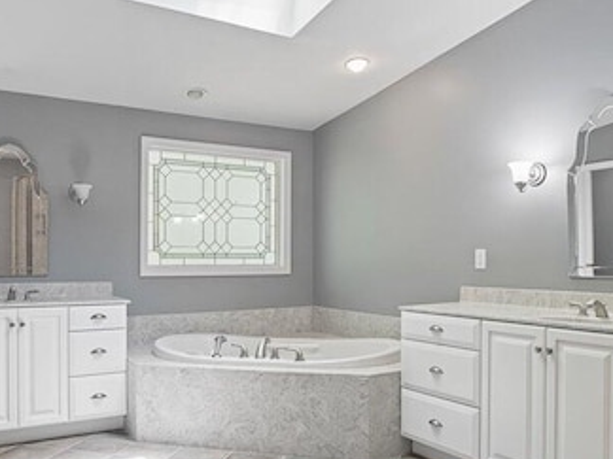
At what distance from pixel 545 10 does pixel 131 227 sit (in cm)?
304

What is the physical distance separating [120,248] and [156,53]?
1.42 meters

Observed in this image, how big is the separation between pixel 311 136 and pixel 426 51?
152cm

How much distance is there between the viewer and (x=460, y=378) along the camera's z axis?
2919 millimetres

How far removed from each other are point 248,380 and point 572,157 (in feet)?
7.00

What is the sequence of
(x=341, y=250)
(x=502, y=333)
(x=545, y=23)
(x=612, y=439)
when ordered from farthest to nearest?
1. (x=341, y=250)
2. (x=545, y=23)
3. (x=502, y=333)
4. (x=612, y=439)

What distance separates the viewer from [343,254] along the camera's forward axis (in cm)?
475

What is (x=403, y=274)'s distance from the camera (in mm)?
4127

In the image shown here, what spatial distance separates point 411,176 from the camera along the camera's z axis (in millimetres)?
4118

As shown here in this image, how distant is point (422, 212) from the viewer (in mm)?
4006

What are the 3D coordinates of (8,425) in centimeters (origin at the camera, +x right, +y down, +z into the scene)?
(-170, 113, 335)

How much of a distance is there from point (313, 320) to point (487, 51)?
2.56 metres

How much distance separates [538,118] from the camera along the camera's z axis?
3.29 meters

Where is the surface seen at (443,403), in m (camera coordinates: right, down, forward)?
(0.71, 0.90, 3.00)

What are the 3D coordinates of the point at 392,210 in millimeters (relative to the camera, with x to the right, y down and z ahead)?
(622, -131, 4266)

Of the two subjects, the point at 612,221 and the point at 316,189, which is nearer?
the point at 612,221

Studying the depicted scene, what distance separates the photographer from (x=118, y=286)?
14.0 ft

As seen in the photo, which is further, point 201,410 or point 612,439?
point 201,410

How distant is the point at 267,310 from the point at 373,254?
1046mm

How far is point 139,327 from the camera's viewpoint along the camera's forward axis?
4.30 metres

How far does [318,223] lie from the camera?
16.6ft

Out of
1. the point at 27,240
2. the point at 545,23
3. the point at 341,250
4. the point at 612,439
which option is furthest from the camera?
the point at 341,250

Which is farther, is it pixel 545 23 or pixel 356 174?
pixel 356 174
